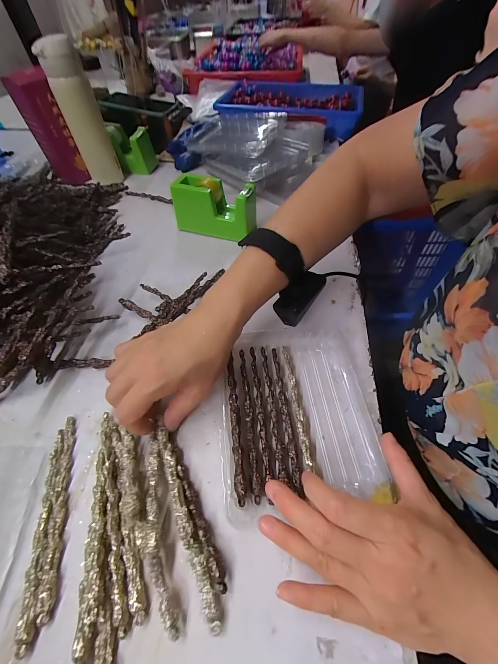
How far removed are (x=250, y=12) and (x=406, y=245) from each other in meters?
0.912

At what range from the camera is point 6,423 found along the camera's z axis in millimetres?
295

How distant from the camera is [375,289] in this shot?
1326 millimetres

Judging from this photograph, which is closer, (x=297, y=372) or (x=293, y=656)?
(x=293, y=656)

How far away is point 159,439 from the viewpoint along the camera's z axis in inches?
10.56

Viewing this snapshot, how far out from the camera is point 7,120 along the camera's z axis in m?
0.772

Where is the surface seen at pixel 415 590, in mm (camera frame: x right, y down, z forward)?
(106, 165, 178)

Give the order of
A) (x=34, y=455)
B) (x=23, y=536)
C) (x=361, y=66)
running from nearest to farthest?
(x=23, y=536), (x=34, y=455), (x=361, y=66)

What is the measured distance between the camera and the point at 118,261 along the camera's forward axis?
43.3cm

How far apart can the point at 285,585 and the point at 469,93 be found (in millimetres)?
381

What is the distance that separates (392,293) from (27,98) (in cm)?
136.8

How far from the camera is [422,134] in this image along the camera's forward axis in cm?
23.5

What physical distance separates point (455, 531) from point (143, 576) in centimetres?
23.5

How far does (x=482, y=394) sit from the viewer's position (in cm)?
20.2

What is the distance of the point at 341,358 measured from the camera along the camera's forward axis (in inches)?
12.89

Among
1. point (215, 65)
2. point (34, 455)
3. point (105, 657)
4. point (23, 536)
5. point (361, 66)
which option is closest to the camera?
point (105, 657)

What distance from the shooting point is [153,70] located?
733mm

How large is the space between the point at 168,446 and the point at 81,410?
0.114m

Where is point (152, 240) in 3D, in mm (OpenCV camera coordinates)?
(-164, -156, 478)

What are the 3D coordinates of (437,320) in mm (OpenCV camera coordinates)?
(173, -10, 257)

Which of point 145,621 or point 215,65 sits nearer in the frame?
point 145,621

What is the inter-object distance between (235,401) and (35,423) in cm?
21.3

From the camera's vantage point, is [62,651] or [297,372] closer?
[62,651]
